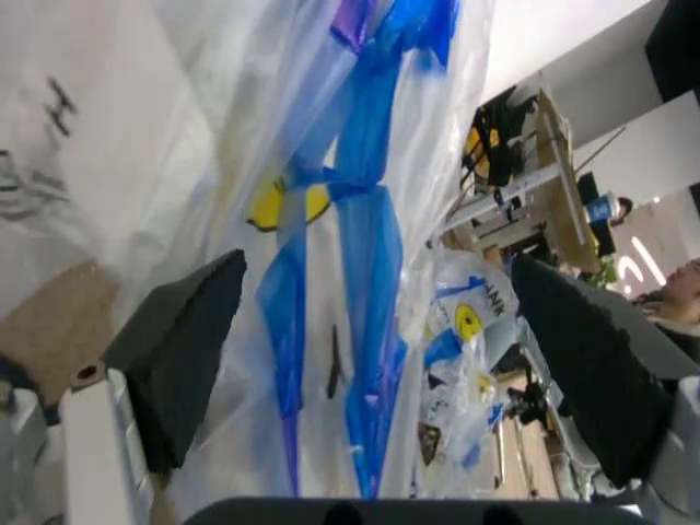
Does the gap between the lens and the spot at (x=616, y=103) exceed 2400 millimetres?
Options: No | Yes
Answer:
Yes
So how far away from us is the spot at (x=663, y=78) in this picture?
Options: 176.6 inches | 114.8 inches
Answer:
176.6 inches
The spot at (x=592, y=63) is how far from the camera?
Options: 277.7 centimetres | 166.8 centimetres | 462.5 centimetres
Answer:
462.5 centimetres
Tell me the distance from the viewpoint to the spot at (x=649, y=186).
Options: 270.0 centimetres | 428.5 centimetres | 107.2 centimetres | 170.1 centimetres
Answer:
428.5 centimetres
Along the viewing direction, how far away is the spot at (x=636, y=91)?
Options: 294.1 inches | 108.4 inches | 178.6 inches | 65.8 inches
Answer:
178.6 inches
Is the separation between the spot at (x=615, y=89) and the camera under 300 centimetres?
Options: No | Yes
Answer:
No
